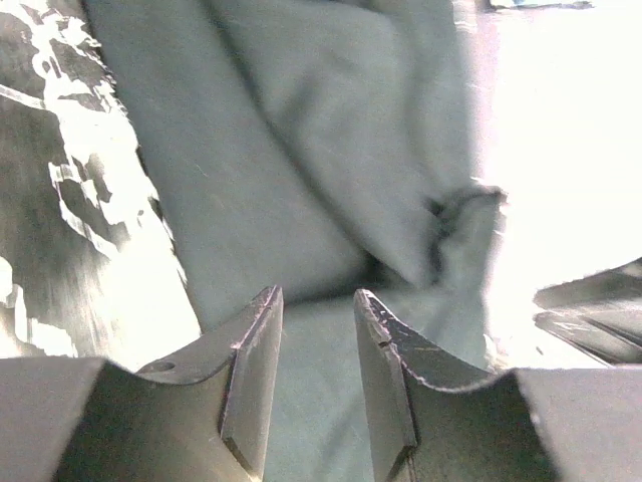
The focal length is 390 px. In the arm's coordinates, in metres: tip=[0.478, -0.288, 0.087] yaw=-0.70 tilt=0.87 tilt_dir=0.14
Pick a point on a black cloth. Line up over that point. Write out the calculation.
Black cloth: at (302, 126)
Where the gripper would land: (229, 250)
Error right in the image ≈ 0.045 m
Error up in the image ≈ 0.066 m
Image right, in the arm's axes = (cos(yaw), sin(yaw)) = (cos(-0.70), sin(-0.70)) = (0.765, -0.644)
Image up, in the arm's axes = (-sin(yaw), cos(yaw)) = (0.644, 0.765)
Move = error right * image right + error up * image up = 0.045 * (0.765, -0.644) + 0.066 * (0.644, 0.765) = (0.077, 0.022) m
Target = tip + move = (0.478, -0.288) + (0.077, 0.022) = (0.555, -0.266) m
Distance to move = sqrt(0.077^2 + 0.022^2) = 0.080 m
Lined up to begin with (within 0.02 m)? 0.080 >= 0.02, so no
